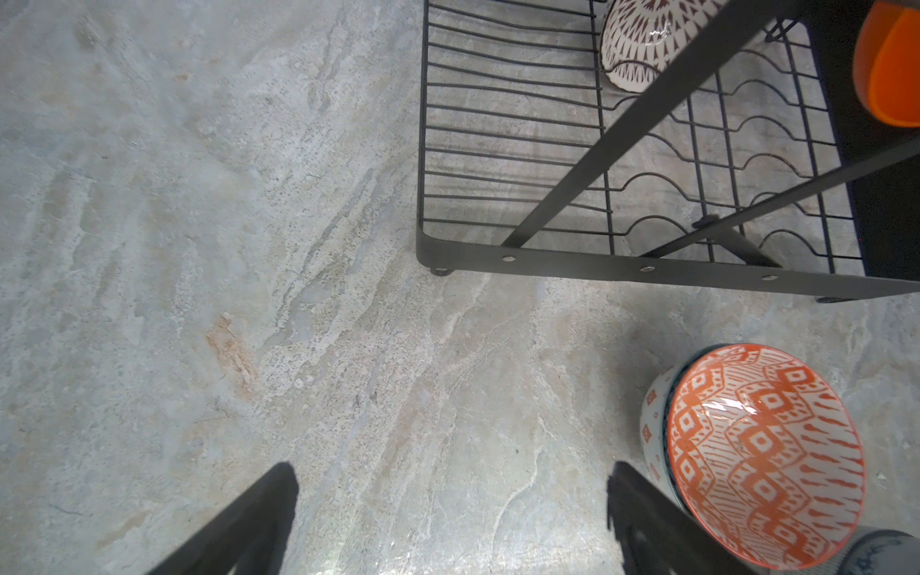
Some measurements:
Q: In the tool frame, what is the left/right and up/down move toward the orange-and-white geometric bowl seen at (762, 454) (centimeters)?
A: 21.7 centimeters right and 10.8 centimeters down
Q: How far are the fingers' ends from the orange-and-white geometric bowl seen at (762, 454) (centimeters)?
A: 25.9 centimeters
